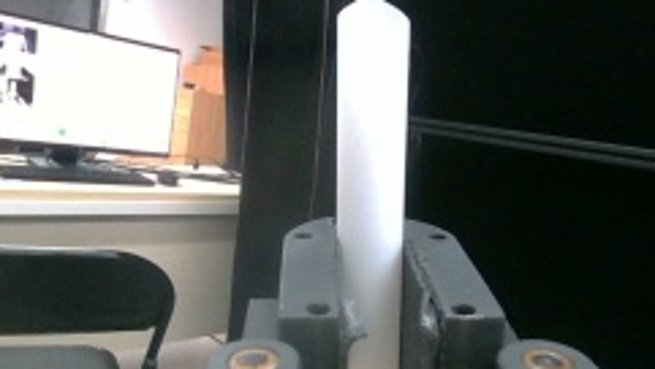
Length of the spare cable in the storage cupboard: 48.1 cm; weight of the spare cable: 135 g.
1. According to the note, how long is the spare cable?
48.1 cm
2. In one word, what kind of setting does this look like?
Office
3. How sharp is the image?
It is rather soft and blurry, with little fine detail.
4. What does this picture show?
A grey gripper holds a white cylinder upright, with a dark backdrop on the right and a monitor, desk and black chair on the left.
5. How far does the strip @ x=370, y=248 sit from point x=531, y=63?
1.34 metres
